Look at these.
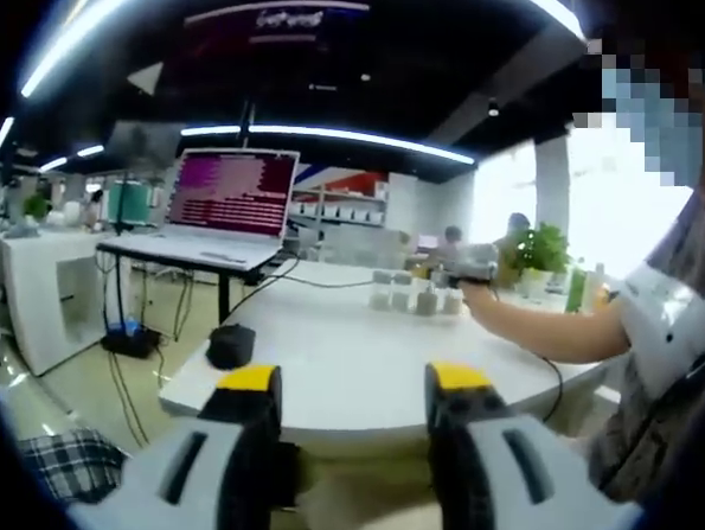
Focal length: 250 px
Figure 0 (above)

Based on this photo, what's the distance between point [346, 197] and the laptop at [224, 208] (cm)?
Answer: Around 493.1 cm, point to point.
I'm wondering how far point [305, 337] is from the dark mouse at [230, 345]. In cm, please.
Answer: Approximately 14.2 cm.
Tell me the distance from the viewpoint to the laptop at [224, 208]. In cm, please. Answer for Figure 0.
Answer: Roughly 53.5 cm from the viewpoint.
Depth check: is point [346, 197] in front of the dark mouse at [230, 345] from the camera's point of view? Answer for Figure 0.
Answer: no
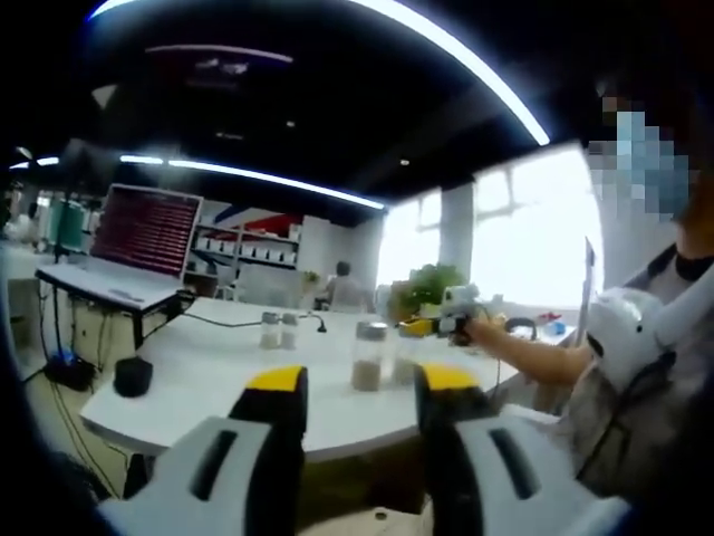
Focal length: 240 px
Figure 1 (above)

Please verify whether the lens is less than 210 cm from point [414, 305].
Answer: yes
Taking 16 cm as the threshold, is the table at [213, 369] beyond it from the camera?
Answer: yes
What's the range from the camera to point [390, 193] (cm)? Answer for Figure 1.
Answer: 449.5 cm or so.
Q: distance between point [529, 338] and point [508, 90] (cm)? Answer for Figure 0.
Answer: Close to 306.7 cm.
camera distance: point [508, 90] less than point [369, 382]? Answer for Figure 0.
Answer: no
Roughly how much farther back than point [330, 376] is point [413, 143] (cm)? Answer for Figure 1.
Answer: 245.1 cm behind.
